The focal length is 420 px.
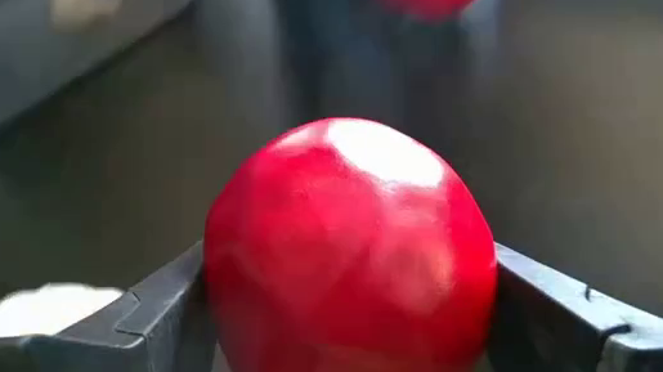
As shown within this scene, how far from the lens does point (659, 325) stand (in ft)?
0.212

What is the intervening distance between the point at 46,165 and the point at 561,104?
272 mm

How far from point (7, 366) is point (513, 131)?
212 mm

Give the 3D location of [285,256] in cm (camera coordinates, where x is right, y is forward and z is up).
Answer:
(-0.8, 7.0, -1.2)

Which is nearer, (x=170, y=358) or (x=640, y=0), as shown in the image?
(x=170, y=358)

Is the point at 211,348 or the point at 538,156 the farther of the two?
the point at 538,156

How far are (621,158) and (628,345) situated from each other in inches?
6.54

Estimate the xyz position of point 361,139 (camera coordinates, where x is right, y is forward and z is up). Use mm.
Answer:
(6, 81, 9)

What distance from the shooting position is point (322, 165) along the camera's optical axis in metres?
0.075

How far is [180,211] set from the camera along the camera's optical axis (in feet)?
0.637

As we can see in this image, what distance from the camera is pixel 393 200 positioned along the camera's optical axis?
73 millimetres

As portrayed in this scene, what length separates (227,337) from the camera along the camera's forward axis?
3.20 inches

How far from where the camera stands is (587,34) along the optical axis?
0.245 metres

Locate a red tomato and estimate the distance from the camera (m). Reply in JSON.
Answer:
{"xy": [349, 268], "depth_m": 0.068}

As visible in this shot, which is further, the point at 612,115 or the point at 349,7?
the point at 349,7

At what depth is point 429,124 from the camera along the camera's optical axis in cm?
21.4

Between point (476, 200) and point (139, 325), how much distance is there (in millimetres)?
156

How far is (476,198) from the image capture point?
0.612 feet
